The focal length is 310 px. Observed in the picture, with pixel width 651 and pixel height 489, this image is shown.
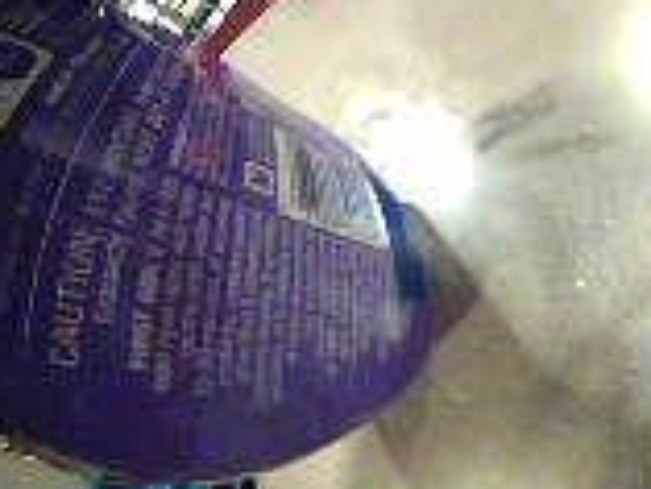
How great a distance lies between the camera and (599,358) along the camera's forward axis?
57 mm

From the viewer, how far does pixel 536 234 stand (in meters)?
0.08

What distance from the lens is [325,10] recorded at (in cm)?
24.6

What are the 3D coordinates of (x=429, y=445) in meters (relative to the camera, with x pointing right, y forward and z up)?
(0.029, 0.086, -0.065)

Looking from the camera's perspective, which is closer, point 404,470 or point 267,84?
point 404,470

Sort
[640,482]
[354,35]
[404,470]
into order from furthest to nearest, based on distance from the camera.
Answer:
[354,35] → [404,470] → [640,482]

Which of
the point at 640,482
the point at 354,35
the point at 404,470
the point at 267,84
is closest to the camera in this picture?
the point at 640,482

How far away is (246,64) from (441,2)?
10.88 inches

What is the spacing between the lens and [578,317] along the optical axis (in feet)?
0.21

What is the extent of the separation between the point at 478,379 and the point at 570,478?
0.130 ft

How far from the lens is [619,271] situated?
0.06 metres

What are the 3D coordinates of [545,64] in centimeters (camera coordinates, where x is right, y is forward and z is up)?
(7.8, 8.7, 7.0)

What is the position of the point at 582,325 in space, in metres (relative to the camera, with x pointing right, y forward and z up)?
(0.066, 0.063, -0.023)

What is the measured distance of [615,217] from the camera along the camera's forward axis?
0.06 meters

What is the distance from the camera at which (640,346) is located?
50 mm

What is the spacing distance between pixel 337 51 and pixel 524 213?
17.8 centimetres

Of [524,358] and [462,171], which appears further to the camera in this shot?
[462,171]

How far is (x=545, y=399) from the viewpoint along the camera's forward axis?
6.5 centimetres

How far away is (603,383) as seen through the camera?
0.06 meters

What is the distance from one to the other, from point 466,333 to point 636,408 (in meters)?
0.05

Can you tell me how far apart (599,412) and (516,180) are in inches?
2.95
